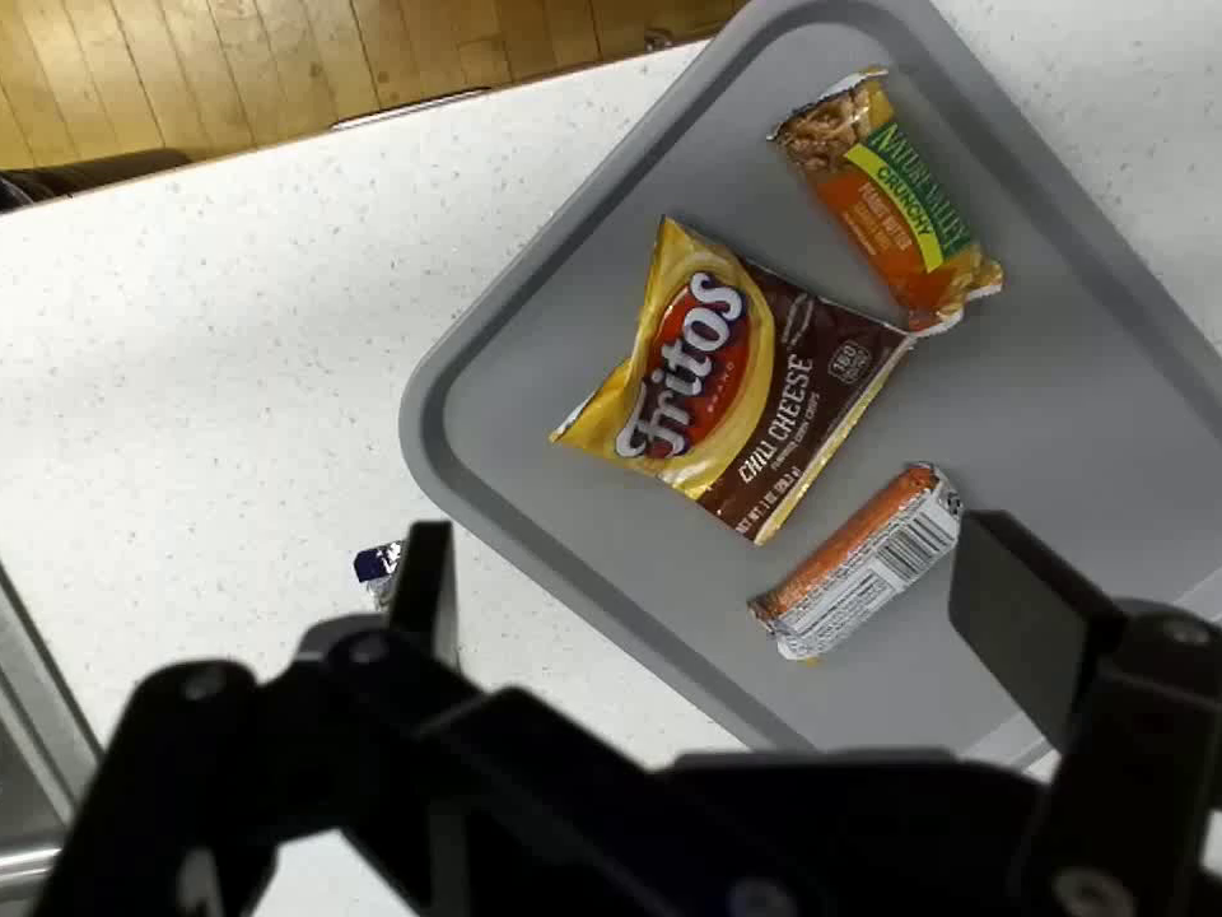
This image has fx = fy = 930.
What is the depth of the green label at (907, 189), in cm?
40.8
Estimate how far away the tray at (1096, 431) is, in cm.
43.3
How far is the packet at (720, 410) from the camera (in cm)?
45.3
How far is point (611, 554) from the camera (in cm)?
49.0
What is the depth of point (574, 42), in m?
1.21
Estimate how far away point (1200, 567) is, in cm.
49.8
